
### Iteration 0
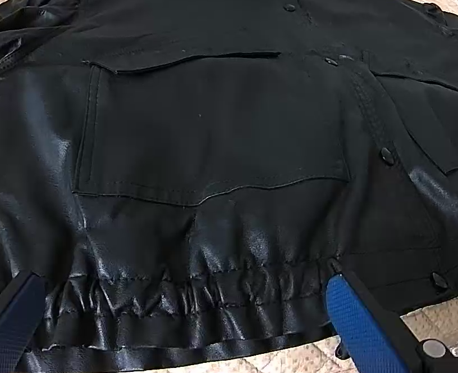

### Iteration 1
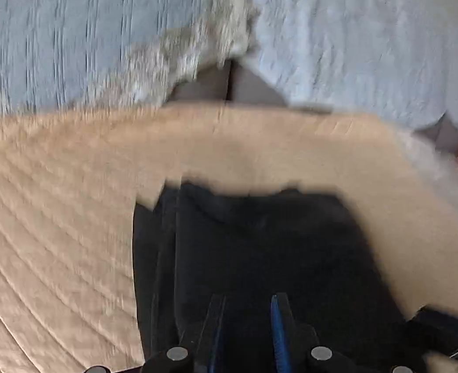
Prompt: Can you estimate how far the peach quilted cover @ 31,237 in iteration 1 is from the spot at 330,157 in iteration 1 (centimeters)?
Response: 47.8 cm

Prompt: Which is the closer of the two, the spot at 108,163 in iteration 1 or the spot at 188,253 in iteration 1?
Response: the spot at 188,253 in iteration 1

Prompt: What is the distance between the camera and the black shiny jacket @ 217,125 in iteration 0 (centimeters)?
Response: 21.4 cm

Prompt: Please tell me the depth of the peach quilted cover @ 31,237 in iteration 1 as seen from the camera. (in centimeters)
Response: 24.4 cm

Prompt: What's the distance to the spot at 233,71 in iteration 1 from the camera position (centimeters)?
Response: 52.6 cm

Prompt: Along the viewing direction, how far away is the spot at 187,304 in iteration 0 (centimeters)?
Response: 15.3 cm

